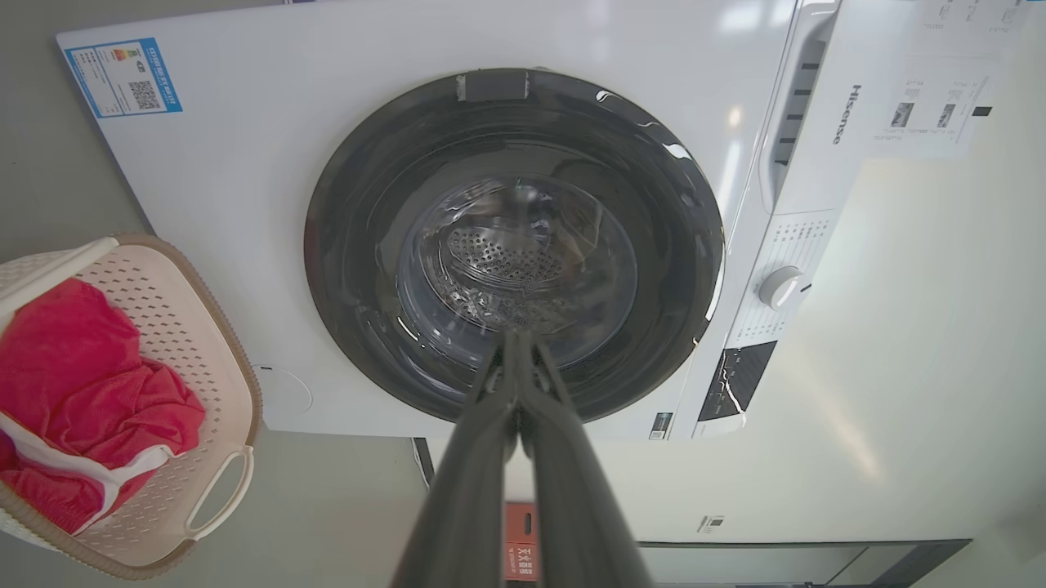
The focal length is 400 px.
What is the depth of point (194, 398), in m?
0.482
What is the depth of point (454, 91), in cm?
36.1
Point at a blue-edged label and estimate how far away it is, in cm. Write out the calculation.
Location: (121, 72)
Endpoints: (118, 42), (128, 115)
Apparent size = √((128 − 118)² + (115 − 42)²) = 74 px
Real size ≈ 7.2 cm
Depth = focal length × real size ÷ apparent size = 400 × 7.2 ÷ 74 = 38.9 cm
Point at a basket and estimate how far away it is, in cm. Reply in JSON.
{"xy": [140, 541], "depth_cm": 37.4}
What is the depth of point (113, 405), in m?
0.397
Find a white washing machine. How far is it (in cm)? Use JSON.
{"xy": [434, 174], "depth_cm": 42.9}
